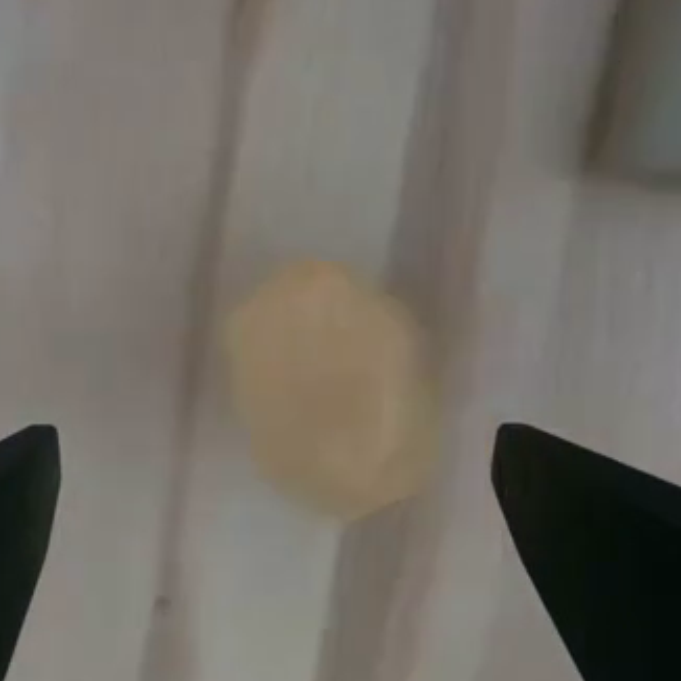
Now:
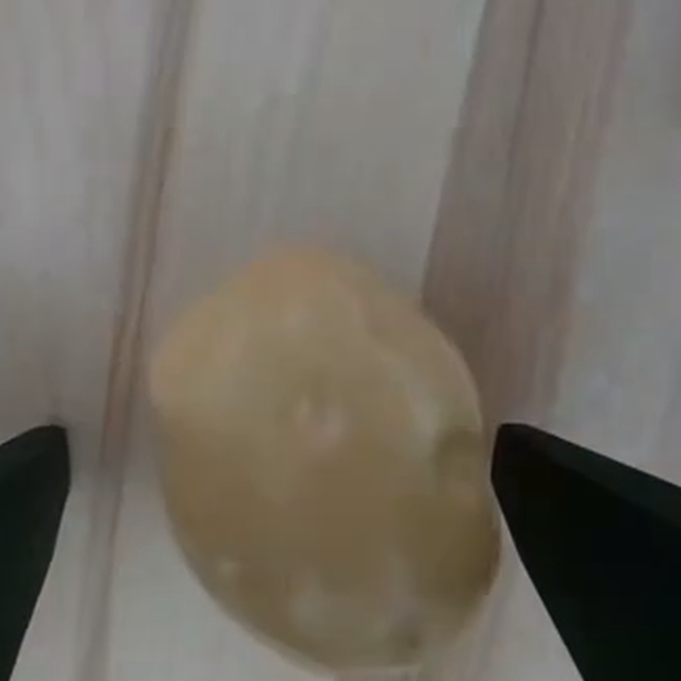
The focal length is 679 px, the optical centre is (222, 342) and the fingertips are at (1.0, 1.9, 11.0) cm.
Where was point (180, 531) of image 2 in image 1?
[240, 434]
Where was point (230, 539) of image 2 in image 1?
[270, 444]
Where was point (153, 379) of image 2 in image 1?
[220, 336]
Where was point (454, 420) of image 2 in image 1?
[415, 376]
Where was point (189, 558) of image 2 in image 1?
[245, 450]
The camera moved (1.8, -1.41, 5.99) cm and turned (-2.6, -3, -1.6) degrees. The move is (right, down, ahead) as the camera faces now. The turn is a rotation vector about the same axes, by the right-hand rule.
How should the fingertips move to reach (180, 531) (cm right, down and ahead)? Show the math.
Same point in image 1: (240, 434)
Lens distortion: small
Without the rotation = (240, 434) rotated by (2.6, 3, 1.6) degrees = (273, 404)
Disparity in y = 404 - 531 = -127 px
Pixels from centre = 404 - 342 = 62 px
Depth = (focal length * move down - pixels from centre * move ahead) / disparity = (679 * (-1.41) - 62 * 5.99) / (-127) = (-957.39 - 371.38) / (-127) = -1328.77 / (-127) = 10.5 cm
Right of the camera = (x - centre x) * depth / focal length = (180 - 222) * 10.5 / 679 = -0.6 cm
Down from the camera = (y - centre y) * depth / focal length = (531 - 342) * 10.5 / 679 = 2.9 cm
Offset = (right, down, depth) - fingertips = (-0.6, 2.9, 10.5) - (1.0, 1.9, 11.0) = (-1.6, 1.0, -0.5) cm
Between the fingers? yes
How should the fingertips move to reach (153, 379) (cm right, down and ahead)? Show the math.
Same point in image 1: (220, 336)
Lens distortion: small
Without the rotation = (220, 336) rotated by (2.6, 3, 1.6) degrees = (256, 306)
Disparity in x = 256 - 153 = 103 px
Pixels from centre = 256 - 222 = 34 px
Depth = (focal length * move right - pixels from centre * move ahead) / disparity = (679 * 1.8 - 34 * 5.99) / 103 = (1222.2 - 203.66) / 103 = 1018.54 / 103 = 9.9 cm
Right of the camera = (x - centre x) * depth / focal length = (153 - 222) * 9.9 / 679 = -1.0 cm
Down from the camera = (y - centre y) * depth / focal length = (379 - 342) * 9.9 / 679 = 0.5 cm
Offset = (right, down, depth) - fingertips = (-1.0, 0.5, 9.9) - (1.0, 1.9, 11.0) = (-2.0, -1.4, -1.1) cm
Between the fingers? maybe
